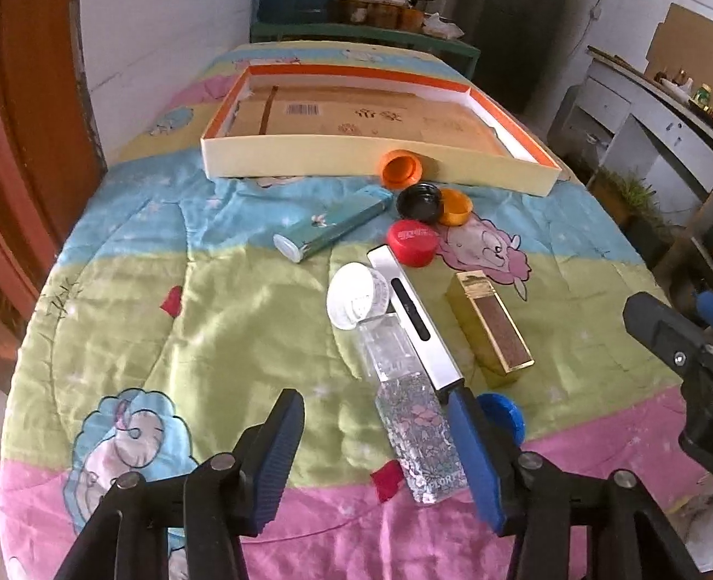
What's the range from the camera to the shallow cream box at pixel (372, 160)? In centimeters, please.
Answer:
Approx. 23.0 cm
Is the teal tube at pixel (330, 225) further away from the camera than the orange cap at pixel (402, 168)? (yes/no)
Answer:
No
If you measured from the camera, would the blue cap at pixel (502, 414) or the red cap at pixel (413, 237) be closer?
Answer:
The blue cap
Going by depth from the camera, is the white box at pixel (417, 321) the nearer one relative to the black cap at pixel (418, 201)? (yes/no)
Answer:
Yes
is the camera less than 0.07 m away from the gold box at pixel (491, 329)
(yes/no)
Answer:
No
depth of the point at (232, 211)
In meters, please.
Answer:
Approx. 0.198 m
